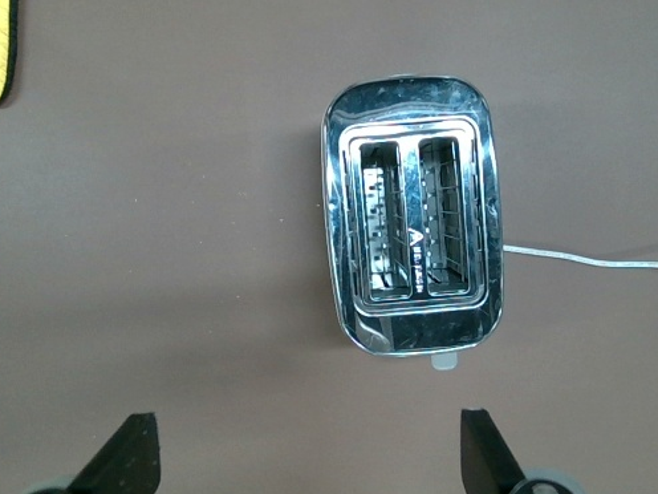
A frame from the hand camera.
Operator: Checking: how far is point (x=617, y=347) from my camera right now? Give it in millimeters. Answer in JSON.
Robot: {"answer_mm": 638}
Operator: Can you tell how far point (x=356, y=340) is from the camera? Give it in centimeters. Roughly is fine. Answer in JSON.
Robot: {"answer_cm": 47}
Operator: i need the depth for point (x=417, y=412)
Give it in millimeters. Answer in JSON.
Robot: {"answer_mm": 654}
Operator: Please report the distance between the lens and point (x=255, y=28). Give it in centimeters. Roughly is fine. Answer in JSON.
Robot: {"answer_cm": 62}
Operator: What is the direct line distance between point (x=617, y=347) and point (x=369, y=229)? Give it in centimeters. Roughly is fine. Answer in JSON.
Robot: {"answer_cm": 37}
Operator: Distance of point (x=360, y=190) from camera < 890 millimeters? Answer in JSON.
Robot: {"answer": true}
